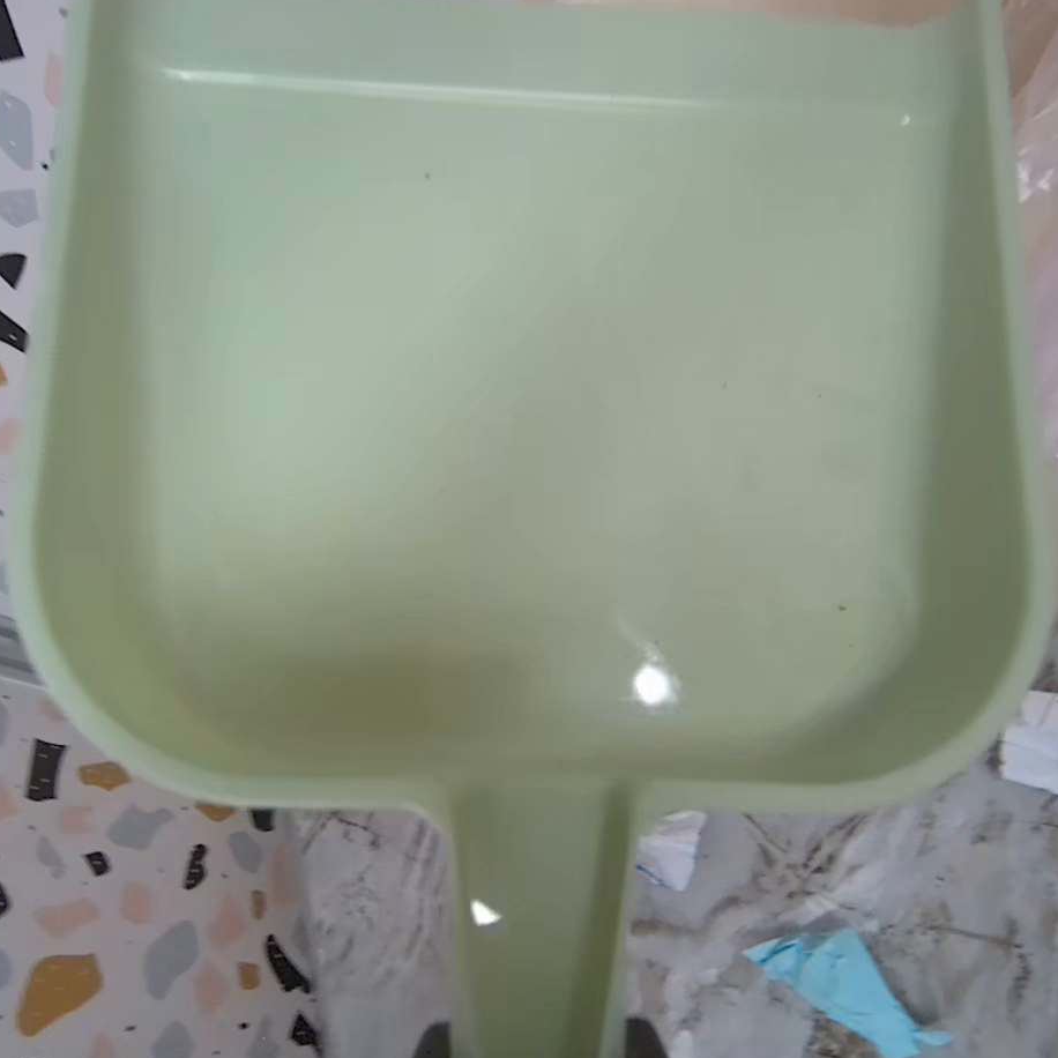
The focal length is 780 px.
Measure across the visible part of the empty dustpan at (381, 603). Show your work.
Actual size ≈ 11.2 cm
Edges: (11, 570), (1036, 662)
Size in the image = sqrt((1036 - 11)^2 + (662 - 570)^2) = 1029 px
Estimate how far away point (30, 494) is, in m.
0.09
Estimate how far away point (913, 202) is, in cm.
11.5
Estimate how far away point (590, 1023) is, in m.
0.08
